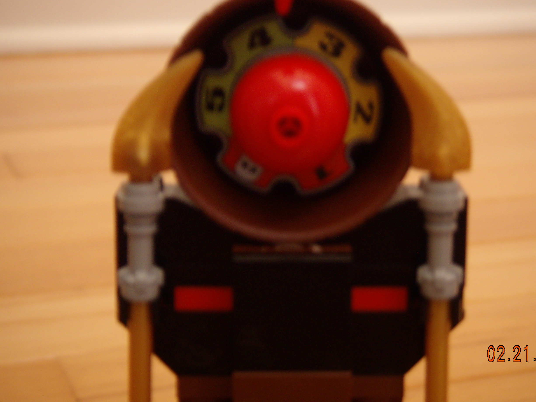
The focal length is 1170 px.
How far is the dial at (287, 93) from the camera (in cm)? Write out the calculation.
Opposite edges: (195, 103), (381, 103)
True span ≈ 2.6 cm
Span in pixels = 381 − 195 = 186 px
Distance from the camera = focal length × true span / span in pixels = 1170 × 2.6 / 186 = 16.4 cm
